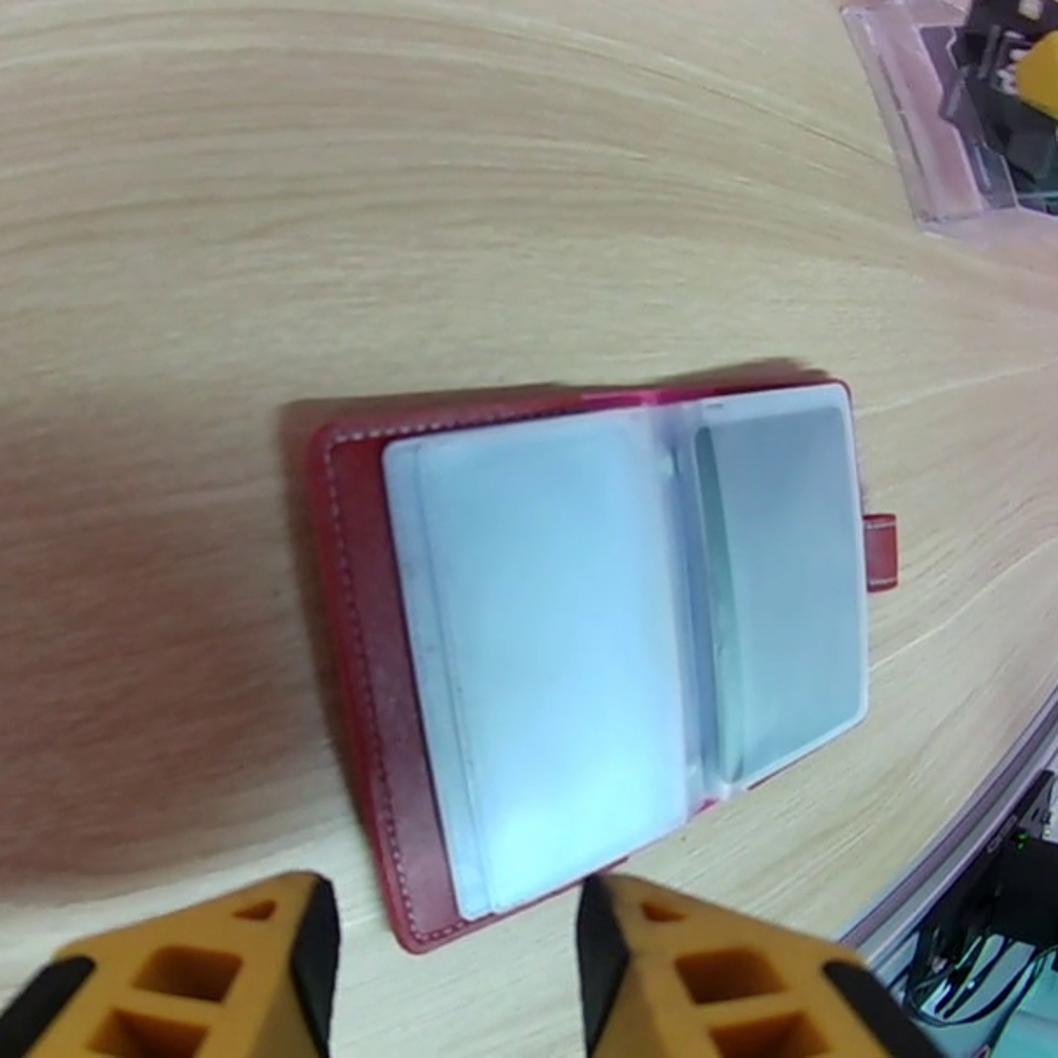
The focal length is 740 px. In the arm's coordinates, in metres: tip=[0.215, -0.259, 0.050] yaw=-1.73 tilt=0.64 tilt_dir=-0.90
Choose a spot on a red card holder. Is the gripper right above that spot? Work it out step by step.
Red card holder: pixel (362, 601)
Going straight down, the gripper lands at: (353, 807)
Error right in the image ~ 0.000 m
Error up in the image ~ 0.037 m
Image right, in the arm's axes = (cos(yaw), sin(yaw)) = (cos(-1.73), sin(-1.73)) = (-0.159, -0.987)
Image up, in the arm's axes = (-sin(yaw), cos(yaw)) = (0.987, -0.159)
Move = error right * image right + error up * image up = 0.000 * (-0.159, -0.987) + 0.037 * (0.987, -0.159) = (0.037, -0.006) m
Goal = tip + move = (0.215, -0.259) + (0.037, -0.006) = (0.252, -0.265) m
Length of the move = sqrt(0.037**2 + (-0.006)**2) = 0.037 m
Lined up (within 0.02 m)? 0.037 >= 0.02, so no
